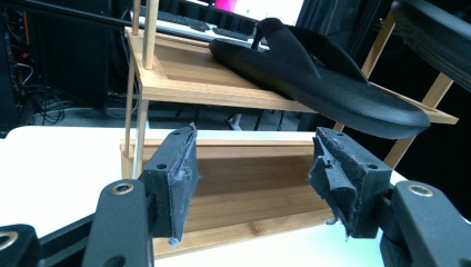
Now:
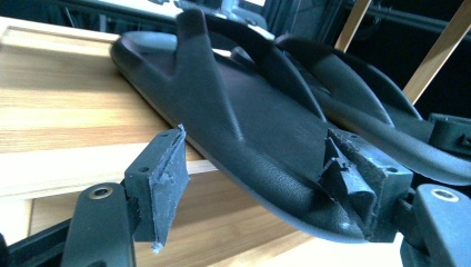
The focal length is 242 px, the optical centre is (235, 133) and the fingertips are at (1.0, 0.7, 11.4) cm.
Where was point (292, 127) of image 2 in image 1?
[347, 86]
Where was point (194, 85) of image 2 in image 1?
[285, 53]
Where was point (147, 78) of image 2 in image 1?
[245, 55]
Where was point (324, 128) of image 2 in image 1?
[370, 89]
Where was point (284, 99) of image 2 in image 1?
[338, 74]
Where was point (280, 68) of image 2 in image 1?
[335, 53]
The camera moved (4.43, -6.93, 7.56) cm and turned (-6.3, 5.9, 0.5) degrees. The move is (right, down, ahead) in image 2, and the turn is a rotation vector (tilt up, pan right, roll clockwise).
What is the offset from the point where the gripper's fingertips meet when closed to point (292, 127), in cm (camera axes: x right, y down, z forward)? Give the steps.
In image 1: (347, 86)
Lens distortion: small
With the camera's turn undone = (347, 86) rotated by (6.3, -5.9, -0.5) degrees = (320, 59)
Parallax in y = 59 - 127 = -68 px
Pixels from centre = 59 - 133 = -74 px
Depth = (focal length · move down - pixels from centre · move ahead) / parallax = (242 · (-6.93) - (-74) · 7.56) / (-68) = (-1677.06 - (-559.44)) / (-68) = -1117.62 / (-68) = 16.4 cm
Right of the camera = (x - centre x) · depth / focal length = (292 - 235) · 16.4 / 242 = 3.9 cm
Down from the camera = (y - centre y) · depth / focal length = (127 - 133) · 16.4 / 242 = -0.4 cm
Offset = (right, down, depth) - fingertips = (3.9, -0.4, 16.4) - (1.0, 0.7, 11.4) = (2.9, -1.1, 5.0) cm
Between the fingers? no
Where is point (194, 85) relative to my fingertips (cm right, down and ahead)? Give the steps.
In image 1: (285, 53)
Lens distortion: small
With the camera's turn undone = (285, 53) rotated by (6.3, -5.9, -0.5) degrees = (260, 23)
Parallax in x = 260 - 194 = 66 px
Pixels from centre = 260 - 235 = 25 px
Depth = (focal length · move right - pixels from centre · move ahead) / parallax = (242 · 4.43 - 25 · 7.56) / 66 = (1072.06 - 189) / 66 = 883.06 / 66 = 13.4 cm
Right of the camera = (x - centre x) · depth / focal length = (194 - 235) · 13.4 / 242 = -2.3 cm
Down from the camera = (y - centre y) · depth / focal length = (85 - 133) · 13.4 / 242 = -2.7 cm
Offset = (right, down, depth) - fingertips = (-2.3, -2.7, 13.4) - (1.0, 0.7, 11.4) = (-3.3, -3.4, 2.0) cm
Between the fingers? no
